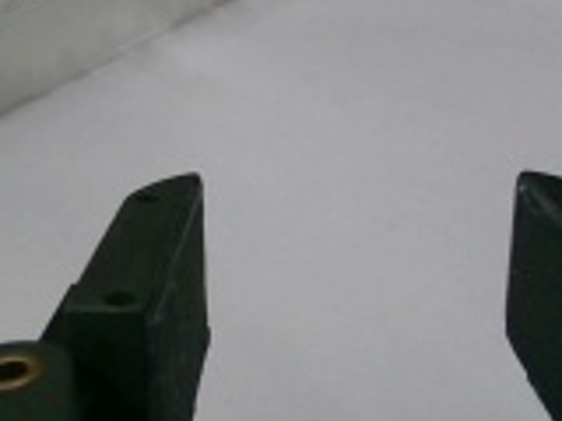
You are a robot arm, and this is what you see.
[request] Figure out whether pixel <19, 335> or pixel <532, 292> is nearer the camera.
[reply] pixel <532, 292>
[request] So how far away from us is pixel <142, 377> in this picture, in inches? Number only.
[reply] 2.9
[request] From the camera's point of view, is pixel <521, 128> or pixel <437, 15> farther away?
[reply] pixel <437, 15>
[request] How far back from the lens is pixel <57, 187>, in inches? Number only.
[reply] 13.9
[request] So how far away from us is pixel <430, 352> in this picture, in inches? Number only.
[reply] 10.2
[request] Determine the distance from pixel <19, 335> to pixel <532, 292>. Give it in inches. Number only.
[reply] 9.3
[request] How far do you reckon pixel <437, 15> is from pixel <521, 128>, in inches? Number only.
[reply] 4.5
